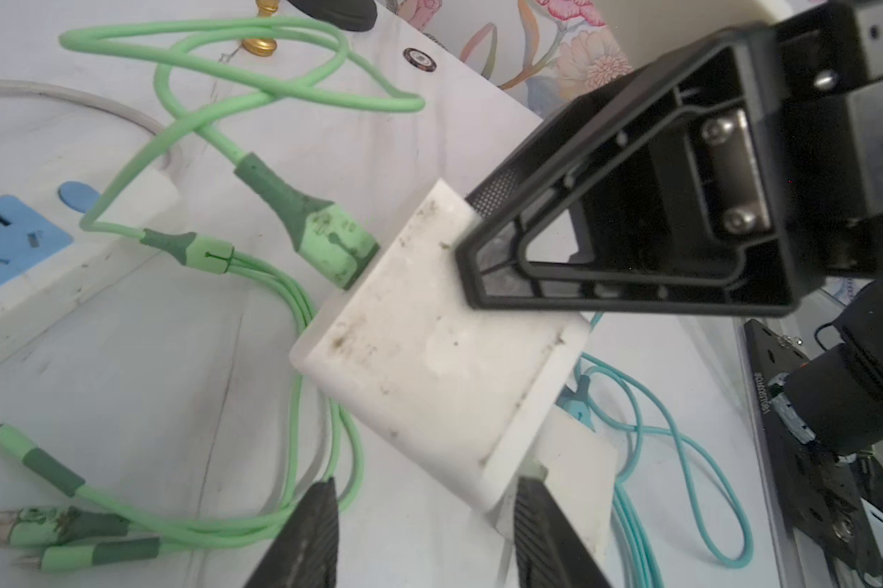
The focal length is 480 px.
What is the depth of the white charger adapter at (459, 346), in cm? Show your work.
Actual span ~ 5.2 cm
Opposite edges: (366, 271), (545, 417)
Span in the image = sqrt((545 - 366)**2 + (417 - 271)**2) = 231 px
Depth = focal length * actual span / span in the image = 480 * 5.2 / 231 = 10.8 cm
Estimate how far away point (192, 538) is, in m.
0.165
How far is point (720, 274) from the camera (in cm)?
10.9
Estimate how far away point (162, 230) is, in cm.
22.5
